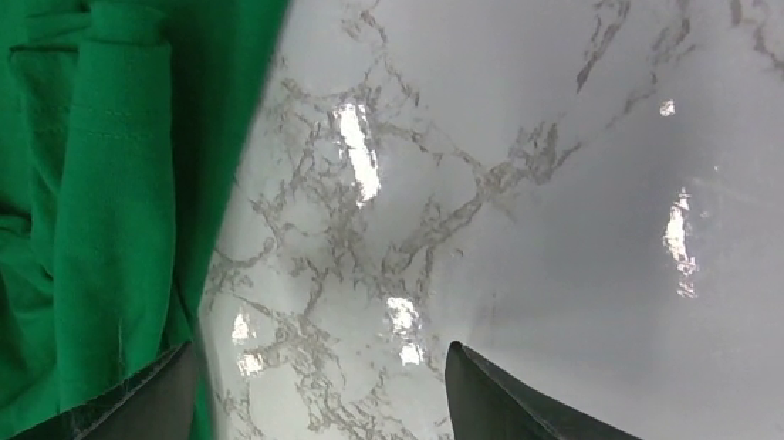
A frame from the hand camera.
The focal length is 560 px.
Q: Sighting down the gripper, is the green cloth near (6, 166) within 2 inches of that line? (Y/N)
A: N
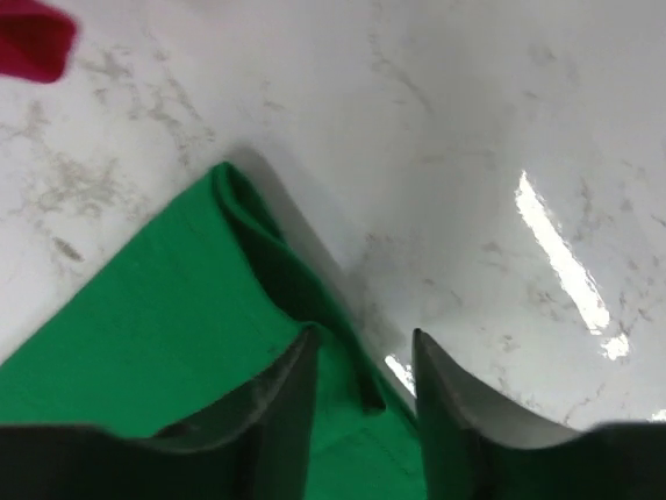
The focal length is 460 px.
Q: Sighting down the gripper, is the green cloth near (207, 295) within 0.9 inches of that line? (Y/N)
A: N
